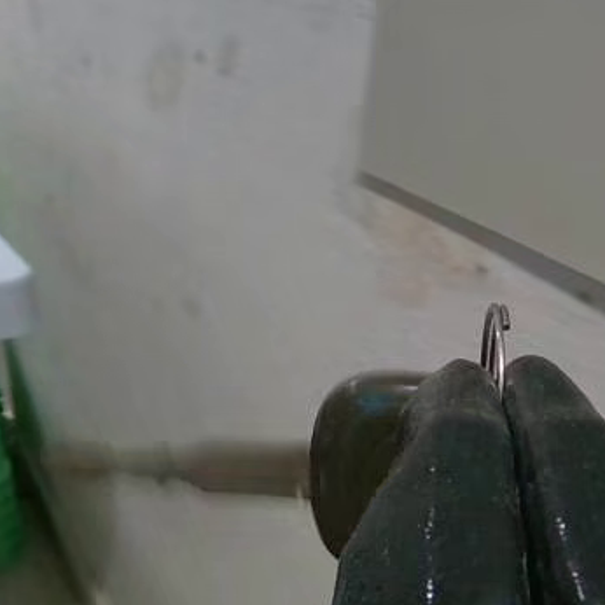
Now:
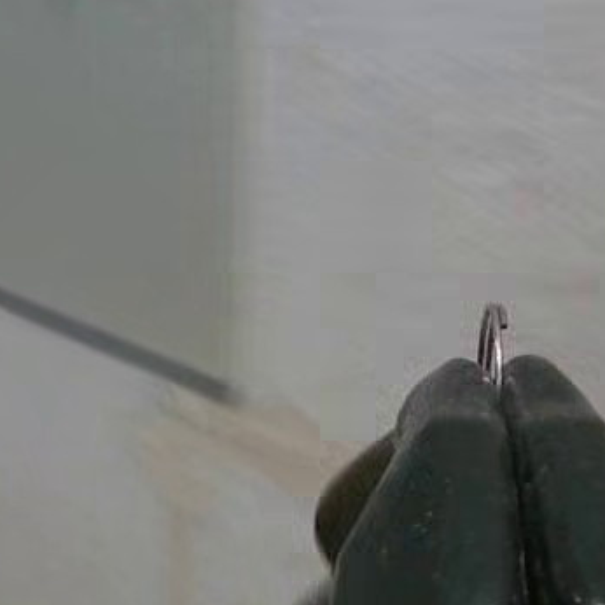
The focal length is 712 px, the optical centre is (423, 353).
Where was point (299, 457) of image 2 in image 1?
out of view
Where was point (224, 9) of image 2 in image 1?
out of view
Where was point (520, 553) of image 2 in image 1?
on the gripper
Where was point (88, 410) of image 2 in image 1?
out of view
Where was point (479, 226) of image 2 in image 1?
out of view
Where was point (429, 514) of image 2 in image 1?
on the gripper
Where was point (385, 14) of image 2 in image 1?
out of view
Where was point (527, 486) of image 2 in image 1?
on the gripper
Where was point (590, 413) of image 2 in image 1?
on the gripper
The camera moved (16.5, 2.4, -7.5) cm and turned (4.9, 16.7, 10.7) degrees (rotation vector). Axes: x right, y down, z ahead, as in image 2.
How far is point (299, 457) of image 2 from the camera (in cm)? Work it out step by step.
In image 1: out of view, so can't triangulate
Depth ≈ 27.8 cm
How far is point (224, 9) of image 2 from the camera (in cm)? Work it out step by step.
In image 1: out of view, so can't triangulate
Depth ≈ 23.6 cm
